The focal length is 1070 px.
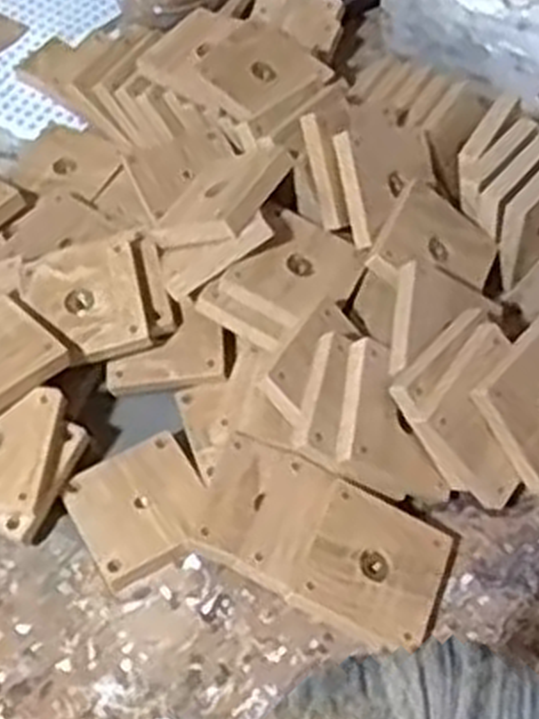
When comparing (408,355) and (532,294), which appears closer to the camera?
(408,355)

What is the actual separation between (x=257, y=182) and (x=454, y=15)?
1.001ft

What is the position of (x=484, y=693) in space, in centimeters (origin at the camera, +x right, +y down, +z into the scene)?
(6.8, 10.5, 33.5)

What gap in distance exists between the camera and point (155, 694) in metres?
0.63

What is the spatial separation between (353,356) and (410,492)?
0.09 metres

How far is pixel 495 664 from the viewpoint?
0.34m

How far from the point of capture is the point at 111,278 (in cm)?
74.9

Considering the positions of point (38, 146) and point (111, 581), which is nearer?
point (111, 581)

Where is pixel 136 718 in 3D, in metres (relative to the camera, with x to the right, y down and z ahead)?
(-0.077, 0.207, 0.620)

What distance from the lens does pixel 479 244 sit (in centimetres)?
77.9

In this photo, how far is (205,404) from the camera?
73.8cm

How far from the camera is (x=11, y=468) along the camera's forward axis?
2.238 ft

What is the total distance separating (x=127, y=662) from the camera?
0.64 metres

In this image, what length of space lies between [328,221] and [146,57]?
223 mm

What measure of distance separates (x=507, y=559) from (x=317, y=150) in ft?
1.03

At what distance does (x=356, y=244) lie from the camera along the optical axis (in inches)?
29.89

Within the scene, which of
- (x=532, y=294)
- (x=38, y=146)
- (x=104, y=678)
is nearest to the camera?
(x=104, y=678)

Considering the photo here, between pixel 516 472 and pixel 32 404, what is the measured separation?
12.40 inches

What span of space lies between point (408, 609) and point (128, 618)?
0.565 ft

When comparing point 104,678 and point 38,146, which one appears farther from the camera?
point 38,146

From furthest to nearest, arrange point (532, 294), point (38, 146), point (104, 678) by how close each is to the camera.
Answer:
1. point (38, 146)
2. point (532, 294)
3. point (104, 678)

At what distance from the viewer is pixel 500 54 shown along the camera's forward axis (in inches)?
36.15

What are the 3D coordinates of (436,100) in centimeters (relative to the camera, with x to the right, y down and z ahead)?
(13.3, -20.5, 84.1)
